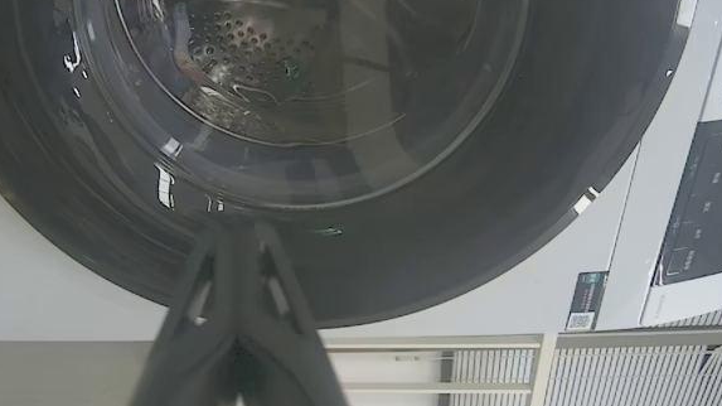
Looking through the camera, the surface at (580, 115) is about 40 cm away.
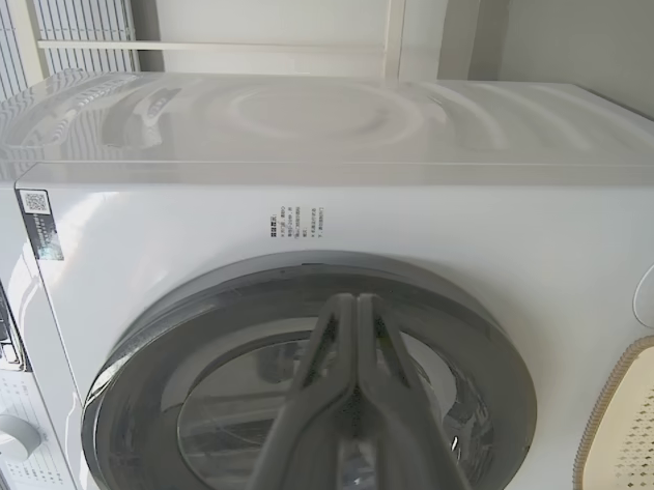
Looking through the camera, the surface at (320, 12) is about 109 cm away.
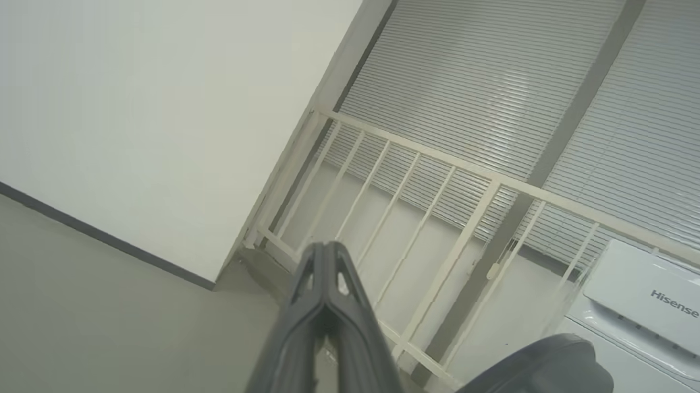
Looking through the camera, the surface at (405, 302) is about 125 cm away.
